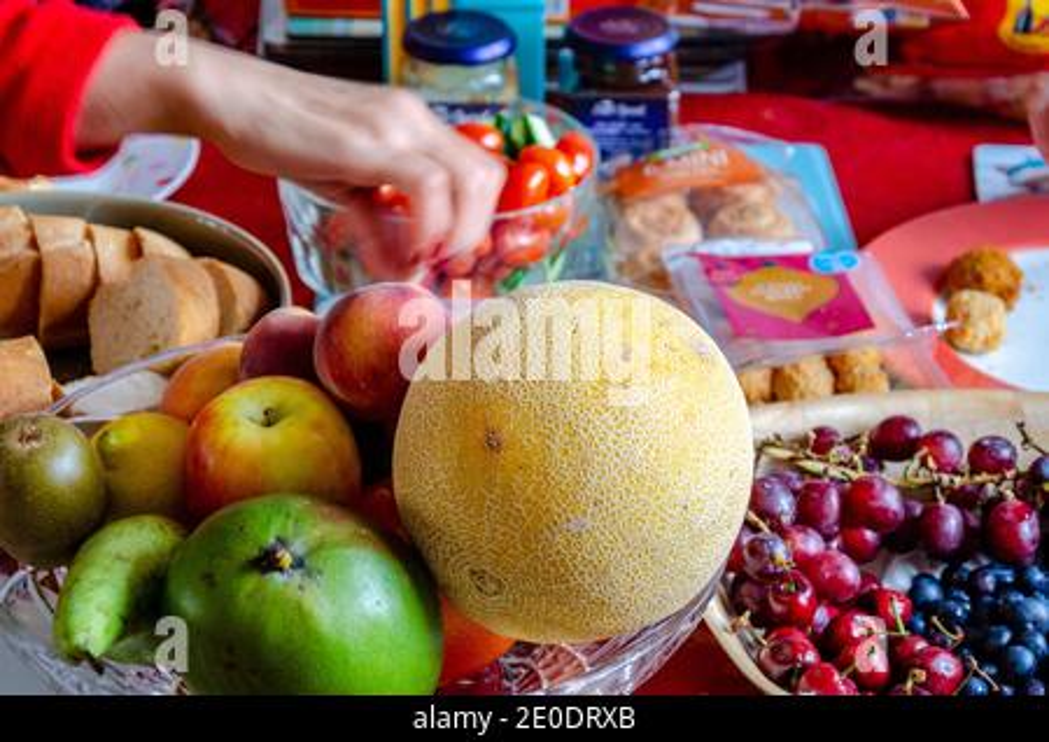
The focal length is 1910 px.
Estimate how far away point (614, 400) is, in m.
0.77
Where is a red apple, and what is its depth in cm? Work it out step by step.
Position in the image: (269, 446)
Edge pixels: (187, 453), (353, 437)
Span in pixels = sqrt((353 - 187)**2 + (453 - 437)**2) = 167 px
Physical span ~ 7.0 cm
Depth = focal length * physical span / span in pixels = 1910 * 7.0 / 167 = 80.1 cm
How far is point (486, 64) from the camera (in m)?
1.38
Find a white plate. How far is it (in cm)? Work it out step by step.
Position in the image: (141, 169)
Edge pixels: (57, 187), (199, 152)
Span in pixels = sqrt((199 - 57)**2 + (187 - 152)**2) = 146 px
Physical span ~ 10.6 cm
Depth = focal length * physical span / span in pixels = 1910 * 10.6 / 146 = 138.7 cm
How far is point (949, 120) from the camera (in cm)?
150.1
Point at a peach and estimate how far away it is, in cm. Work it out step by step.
Position in the image: (376, 346)
Edge pixels: (341, 400), (416, 285)
Span in pixels = sqrt((416 - 341)**2 + (400 - 285)**2) = 137 px
Physical span ~ 6.0 cm
Depth = focal length * physical span / span in pixels = 1910 * 6.0 / 137 = 83.6 cm
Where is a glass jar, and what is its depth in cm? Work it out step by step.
Position in the image: (623, 80)
Edge pixels: (611, 8), (635, 155)
Span in pixels = sqrt((635 - 611)**2 + (155 - 8)**2) = 149 px
Physical span ~ 11.0 cm
Depth = focal length * physical span / span in pixels = 1910 * 11.0 / 149 = 141.0 cm
